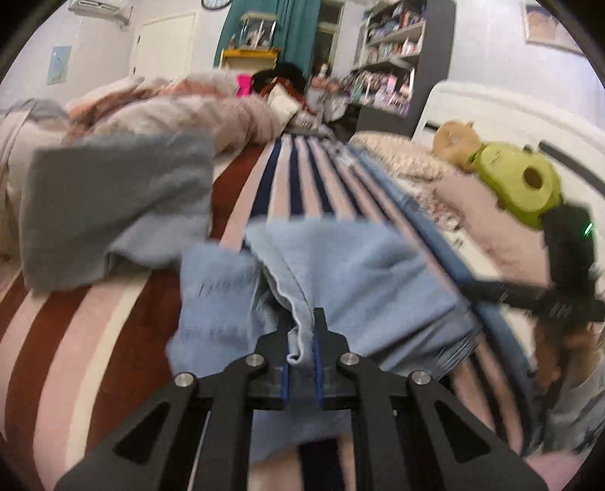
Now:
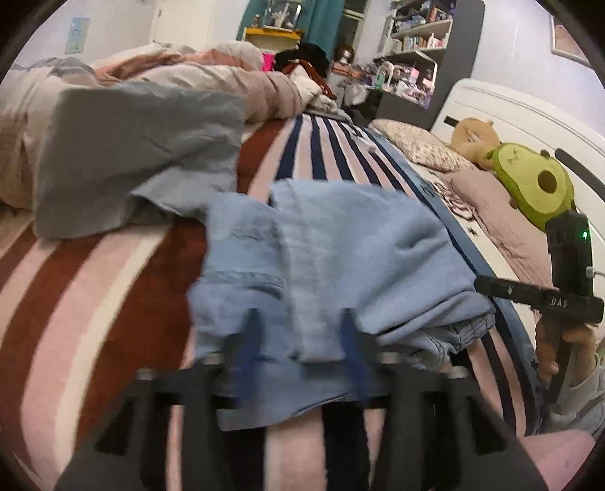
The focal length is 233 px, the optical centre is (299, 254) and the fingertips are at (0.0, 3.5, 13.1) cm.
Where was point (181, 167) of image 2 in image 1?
[156, 213]
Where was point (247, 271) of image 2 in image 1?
[217, 326]
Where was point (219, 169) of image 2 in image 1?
[193, 212]
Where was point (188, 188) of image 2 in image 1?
[163, 236]
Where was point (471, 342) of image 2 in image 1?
[454, 365]
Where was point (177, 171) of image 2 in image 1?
[152, 218]
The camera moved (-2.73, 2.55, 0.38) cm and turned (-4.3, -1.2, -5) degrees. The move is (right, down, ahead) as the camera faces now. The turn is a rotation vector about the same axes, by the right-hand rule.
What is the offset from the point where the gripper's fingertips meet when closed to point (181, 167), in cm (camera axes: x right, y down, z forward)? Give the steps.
Same point in image 1: (156, 213)
Lens distortion: too large to triangulate
Estimated depth ≈ 27.2 cm
Right of the camera ≈ -16.2 cm
Down from the camera ≈ -11.9 cm
Offset = (right, down, depth) - fingertips = (-16.2, -11.9, 27.2) - (0.0, 3.5, 13.1) = (-16.2, -15.4, 14.1) cm
Between the fingers? no
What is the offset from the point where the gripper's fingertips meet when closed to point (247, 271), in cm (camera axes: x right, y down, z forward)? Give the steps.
Same point in image 1: (217, 326)
Lens distortion: too large to triangulate
Estimated depth ≈ 14.9 cm
Right of the camera = (x - centre x) * depth / focal length = (247 - 299) * 14.9 / 233 = -3.3 cm
Down from the camera = (y - centre y) * depth / focal length = (271 - 254) * 14.9 / 233 = 1.1 cm
Offset = (right, down, depth) - fingertips = (-3.3, 1.1, 14.9) - (0.0, 3.5, 13.1) = (-3.3, -2.4, 1.8) cm
Between the fingers? no
